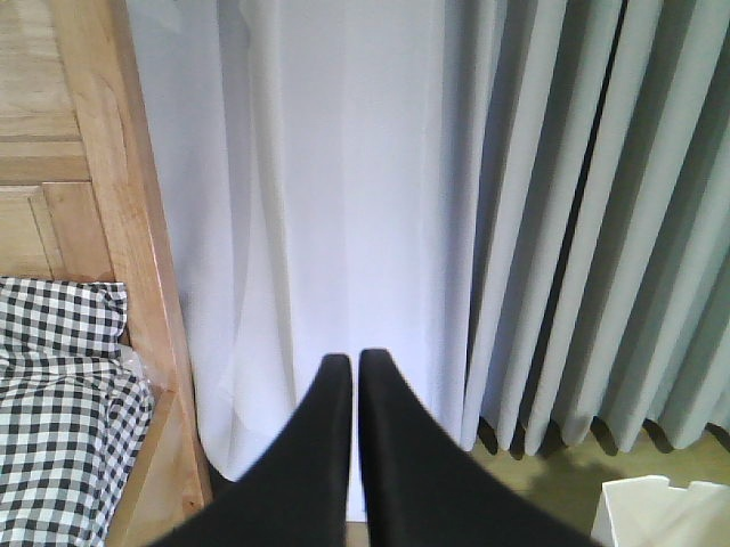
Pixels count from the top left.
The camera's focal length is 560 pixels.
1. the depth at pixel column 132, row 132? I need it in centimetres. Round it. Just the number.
68
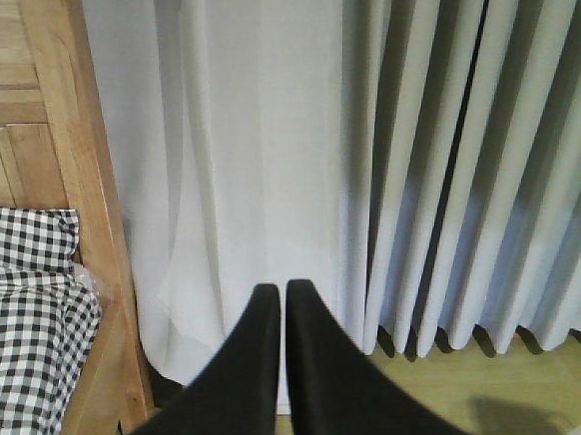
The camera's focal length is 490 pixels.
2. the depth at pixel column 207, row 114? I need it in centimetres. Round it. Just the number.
79
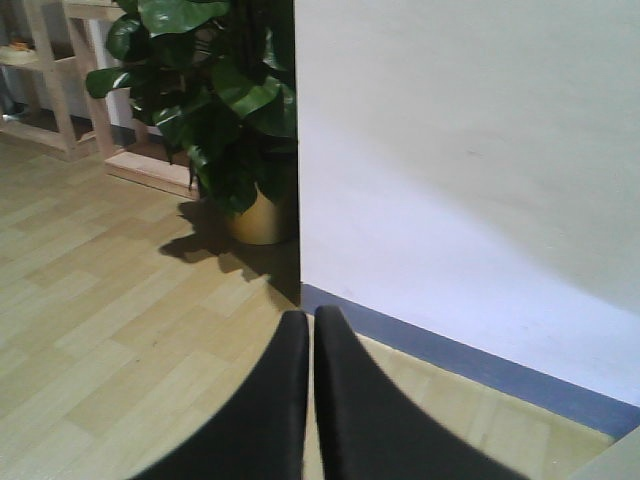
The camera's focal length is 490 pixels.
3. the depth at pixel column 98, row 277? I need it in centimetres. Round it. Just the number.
170
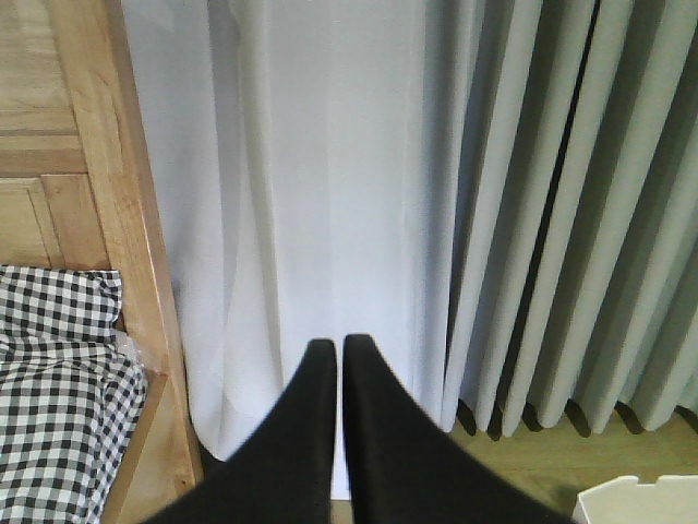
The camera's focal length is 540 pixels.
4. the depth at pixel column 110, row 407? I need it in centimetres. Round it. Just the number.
69
